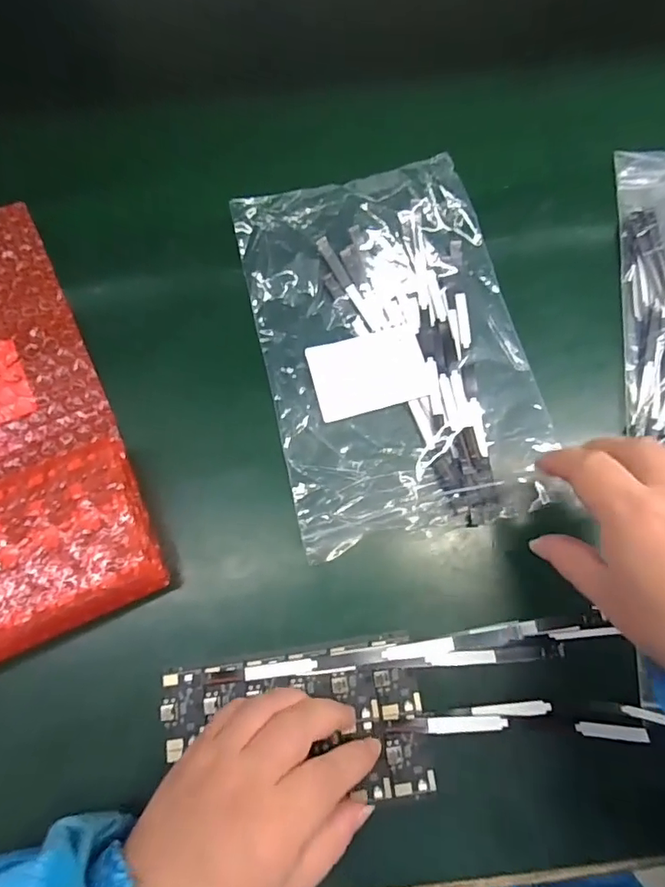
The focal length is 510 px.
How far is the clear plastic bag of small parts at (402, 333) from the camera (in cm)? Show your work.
Edge pixels: (361, 178), (441, 533)
Actual span ≈ 22.4 cm
Apparent span = √((441 - 361)² + (533 - 178)²) = 364 px
Depth = focal length × actual span / apparent span = 510 × 22.4 / 364 = 31.4 cm
